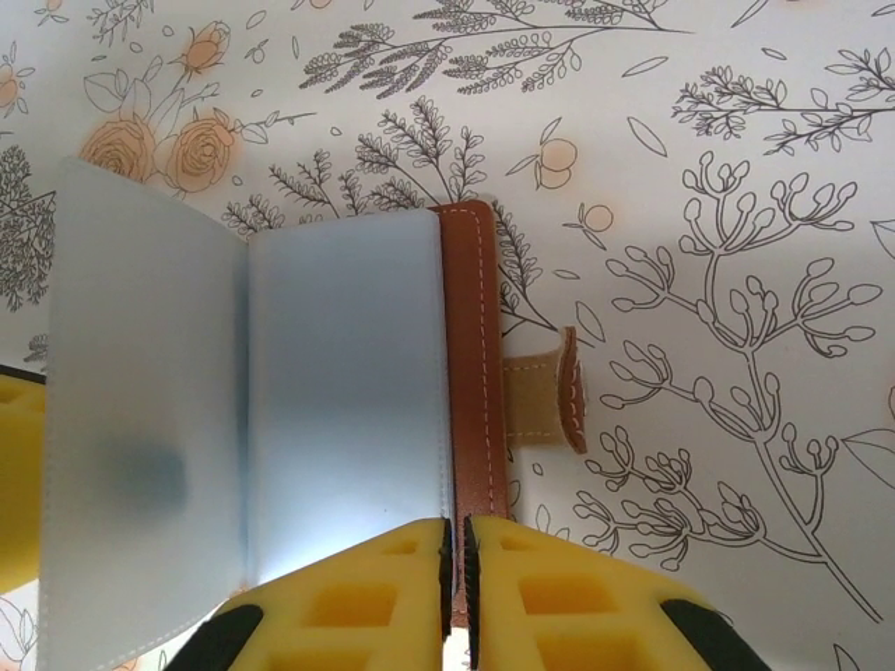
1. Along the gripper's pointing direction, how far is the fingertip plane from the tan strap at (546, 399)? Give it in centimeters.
4.4 cm
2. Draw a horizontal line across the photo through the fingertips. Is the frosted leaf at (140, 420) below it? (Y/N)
N
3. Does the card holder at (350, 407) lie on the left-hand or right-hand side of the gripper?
left
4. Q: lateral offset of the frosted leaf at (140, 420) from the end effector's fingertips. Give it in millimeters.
left: 64 mm
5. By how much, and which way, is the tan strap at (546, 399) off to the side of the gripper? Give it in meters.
right: 0.022 m
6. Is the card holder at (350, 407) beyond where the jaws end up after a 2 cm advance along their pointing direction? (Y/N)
Y
